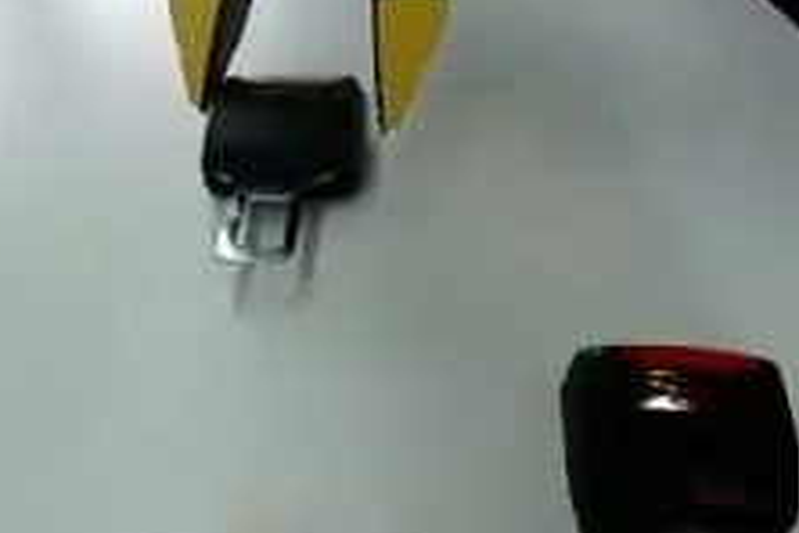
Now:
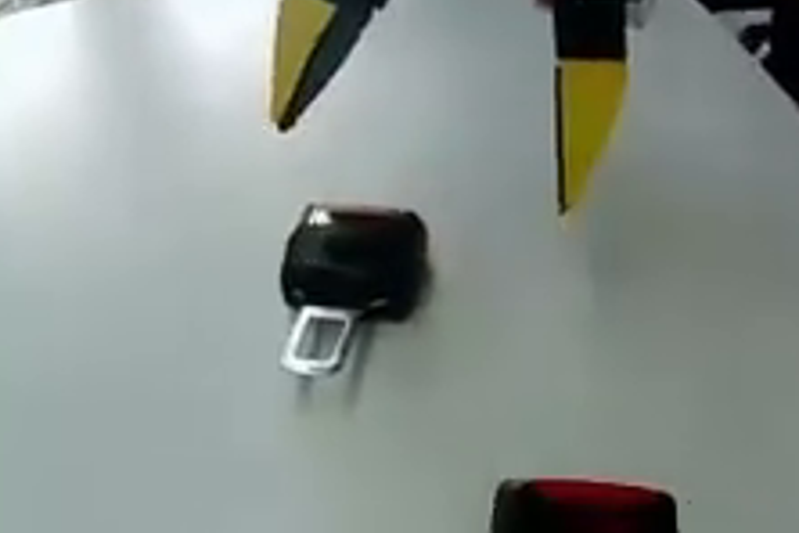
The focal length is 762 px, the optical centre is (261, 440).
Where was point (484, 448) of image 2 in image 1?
[508, 327]
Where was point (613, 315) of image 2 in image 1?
[621, 188]
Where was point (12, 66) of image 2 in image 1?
out of view
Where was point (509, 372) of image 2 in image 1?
[521, 246]
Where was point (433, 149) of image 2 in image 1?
hidden
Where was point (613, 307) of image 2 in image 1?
[620, 180]
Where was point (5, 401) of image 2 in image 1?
out of view
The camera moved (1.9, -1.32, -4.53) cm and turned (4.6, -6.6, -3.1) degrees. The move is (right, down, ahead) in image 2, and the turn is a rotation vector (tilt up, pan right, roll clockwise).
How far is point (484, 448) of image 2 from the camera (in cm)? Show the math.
In image 1: (508, 327)
Lens distortion: too large to triangulate
Estimated depth ~ 23.3 cm
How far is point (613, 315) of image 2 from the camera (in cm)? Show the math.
In image 1: (621, 188)
Lens distortion: too large to triangulate
Estimated depth ~ 26.4 cm
